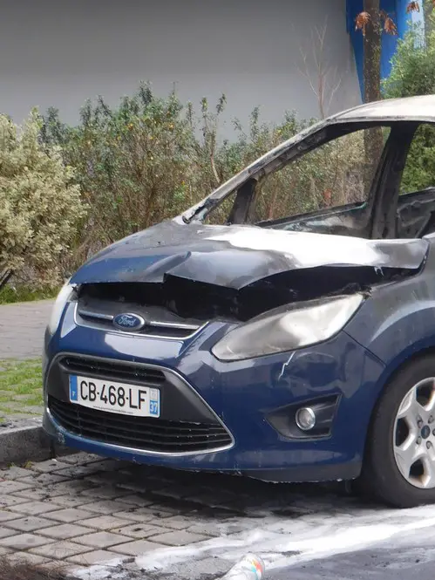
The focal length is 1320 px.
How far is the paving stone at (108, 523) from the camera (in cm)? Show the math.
Edge pixels: (78, 522), (131, 522)
Actual span ~ 21.5 cm
Apparent span = 131 - 78 = 53 px
Distance = focal length * actual span / apparent span = 1320 * 21.5 / 53 = 535.5 cm
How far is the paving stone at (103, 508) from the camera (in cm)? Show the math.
Edge pixels: (78, 508), (131, 505)
Actual span ~ 22.5 cm
Apparent span = sqrt((131 - 78)**2 + (508 - 505)**2) = 53 px
Distance = focal length * actual span / apparent span = 1320 * 22.5 / 53 = 560.4 cm
